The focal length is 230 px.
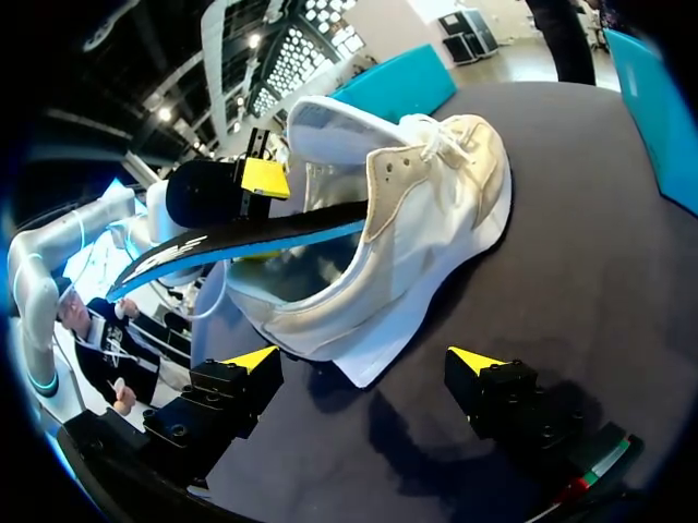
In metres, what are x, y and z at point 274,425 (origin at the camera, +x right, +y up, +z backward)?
(-0.096, -0.168, -0.188)

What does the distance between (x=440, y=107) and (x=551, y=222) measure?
390 millimetres

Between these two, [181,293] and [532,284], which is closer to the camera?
[532,284]

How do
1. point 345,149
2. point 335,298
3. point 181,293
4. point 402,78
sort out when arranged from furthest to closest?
point 181,293 > point 402,78 > point 345,149 > point 335,298

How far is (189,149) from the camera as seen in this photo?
4031 mm

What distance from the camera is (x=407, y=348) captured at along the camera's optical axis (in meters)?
0.17

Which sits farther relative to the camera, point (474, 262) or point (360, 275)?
point (474, 262)

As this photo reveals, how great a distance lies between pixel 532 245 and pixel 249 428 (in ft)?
0.69

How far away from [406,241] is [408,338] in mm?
73

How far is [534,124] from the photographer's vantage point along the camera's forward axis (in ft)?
0.66

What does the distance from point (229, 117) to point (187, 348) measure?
5536 mm

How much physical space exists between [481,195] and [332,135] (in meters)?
0.12

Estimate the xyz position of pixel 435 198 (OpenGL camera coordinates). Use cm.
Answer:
(4.6, 4.5, -13.9)

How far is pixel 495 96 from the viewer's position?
0.30m

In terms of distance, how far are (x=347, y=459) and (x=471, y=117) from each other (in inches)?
13.03

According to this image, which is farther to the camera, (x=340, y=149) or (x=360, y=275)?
(x=340, y=149)

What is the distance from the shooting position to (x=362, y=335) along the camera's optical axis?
0.464ft

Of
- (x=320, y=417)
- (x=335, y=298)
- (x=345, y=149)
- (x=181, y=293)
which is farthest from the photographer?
(x=181, y=293)

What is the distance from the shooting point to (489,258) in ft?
0.54

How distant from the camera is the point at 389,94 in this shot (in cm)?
31.4

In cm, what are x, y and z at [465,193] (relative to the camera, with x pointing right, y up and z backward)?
(7.2, 5.3, -14.7)

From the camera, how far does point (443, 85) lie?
37.0 centimetres

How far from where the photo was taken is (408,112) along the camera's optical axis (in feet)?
1.14
